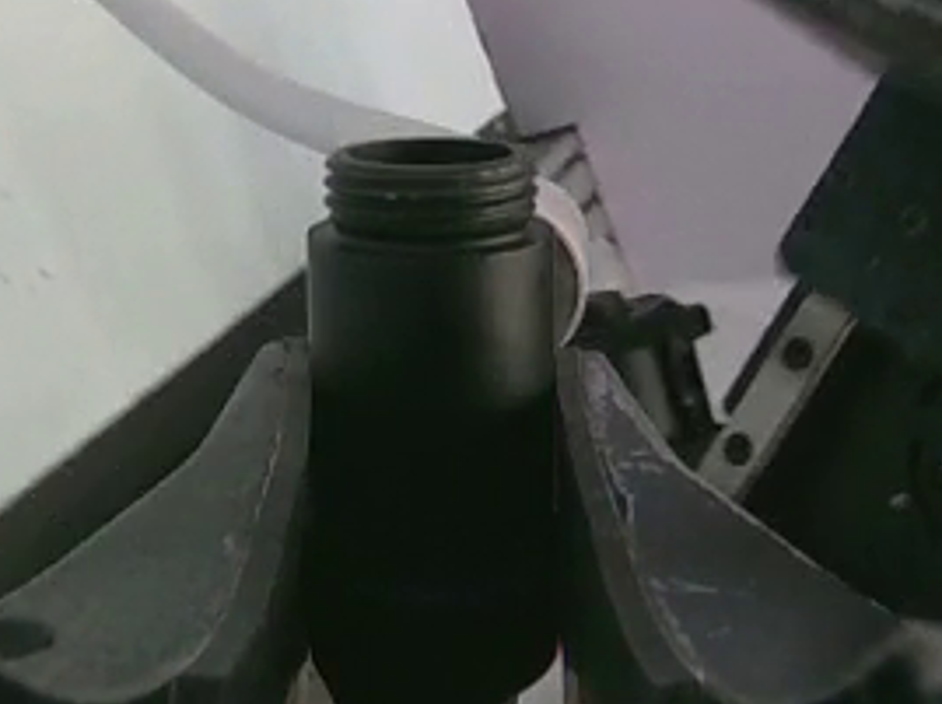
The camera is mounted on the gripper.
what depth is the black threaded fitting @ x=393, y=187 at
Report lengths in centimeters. Approx. 12.8 centimeters.
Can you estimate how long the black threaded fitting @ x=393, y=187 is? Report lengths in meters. Approx. 0.020 meters.
